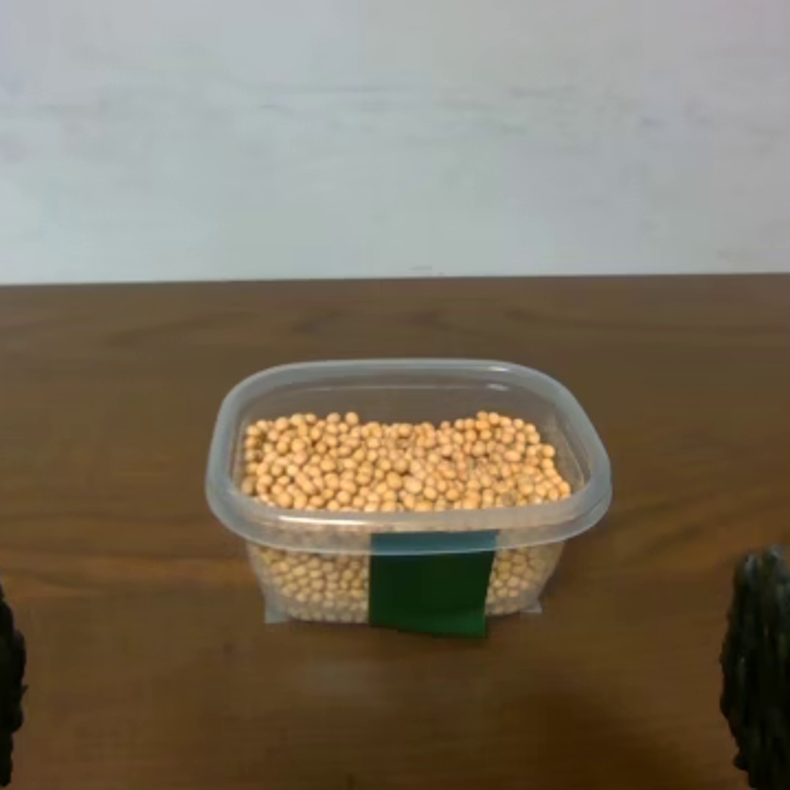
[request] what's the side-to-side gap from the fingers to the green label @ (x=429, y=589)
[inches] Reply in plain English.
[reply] Relative to the jaws, the side-to-side position of the green label @ (x=429, y=589) is 1.1 in to the right.
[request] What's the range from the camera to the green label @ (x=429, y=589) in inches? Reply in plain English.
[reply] The distance from the camera to the green label @ (x=429, y=589) is 10.7 in.
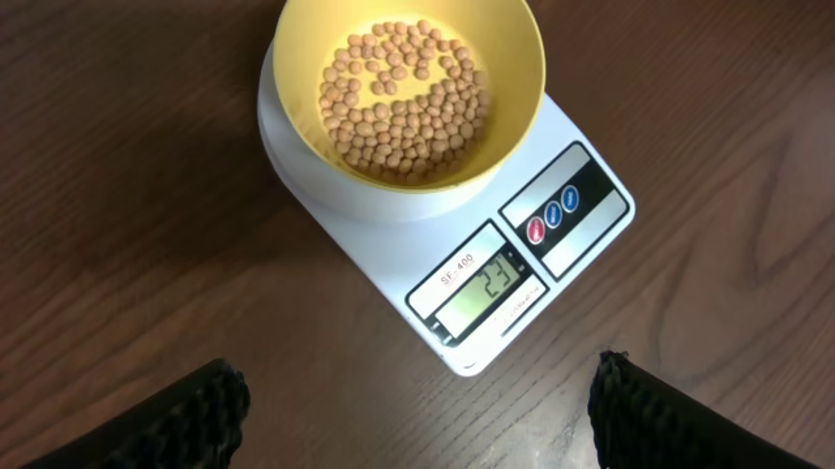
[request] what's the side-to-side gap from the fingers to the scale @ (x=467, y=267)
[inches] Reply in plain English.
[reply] Relative to the jaws, the side-to-side position of the scale @ (x=467, y=267) is 1.1 in to the right.
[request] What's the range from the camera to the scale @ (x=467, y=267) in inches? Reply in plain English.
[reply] The distance from the camera to the scale @ (x=467, y=267) is 9.4 in.
